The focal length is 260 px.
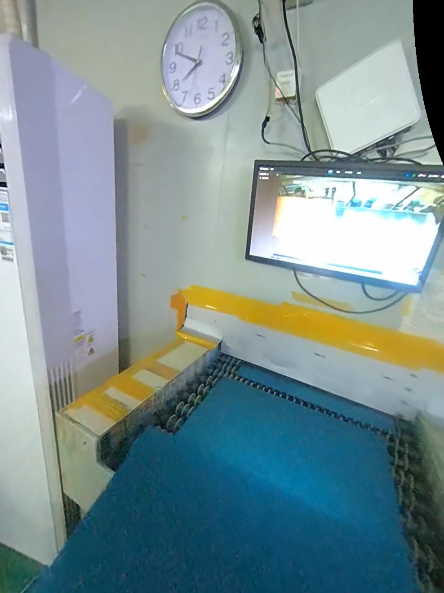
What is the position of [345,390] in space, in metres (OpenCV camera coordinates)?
(0.415, 0.314, 0.869)

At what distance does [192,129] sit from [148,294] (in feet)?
2.178

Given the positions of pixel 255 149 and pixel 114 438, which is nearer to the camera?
pixel 114 438

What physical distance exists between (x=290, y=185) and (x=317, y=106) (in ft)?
0.757

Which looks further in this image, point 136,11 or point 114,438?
point 136,11

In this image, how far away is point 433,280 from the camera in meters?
0.685

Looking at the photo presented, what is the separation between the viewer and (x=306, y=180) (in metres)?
0.719

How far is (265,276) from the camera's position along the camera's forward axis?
918mm

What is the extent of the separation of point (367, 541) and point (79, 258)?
1285 mm

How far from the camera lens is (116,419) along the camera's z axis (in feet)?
2.046

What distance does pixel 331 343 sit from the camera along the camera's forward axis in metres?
0.873

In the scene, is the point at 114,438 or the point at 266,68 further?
the point at 266,68

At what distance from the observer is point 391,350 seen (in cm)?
78.6

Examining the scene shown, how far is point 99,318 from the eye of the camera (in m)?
1.134

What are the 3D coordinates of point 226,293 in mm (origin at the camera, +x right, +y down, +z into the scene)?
(19, -13, 1028)

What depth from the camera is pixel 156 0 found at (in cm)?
100.8

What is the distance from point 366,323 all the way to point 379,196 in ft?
1.221

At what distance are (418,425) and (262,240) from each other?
2.341 ft

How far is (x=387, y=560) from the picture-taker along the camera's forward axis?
1.615 ft

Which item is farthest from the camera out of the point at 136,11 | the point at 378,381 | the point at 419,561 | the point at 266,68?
the point at 136,11

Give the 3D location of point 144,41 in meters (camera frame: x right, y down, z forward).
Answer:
(-0.363, -1.200, 1.223)

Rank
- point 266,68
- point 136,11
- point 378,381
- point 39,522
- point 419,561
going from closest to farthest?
point 419,561, point 266,68, point 378,381, point 136,11, point 39,522

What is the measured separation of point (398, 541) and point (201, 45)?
1.343 metres
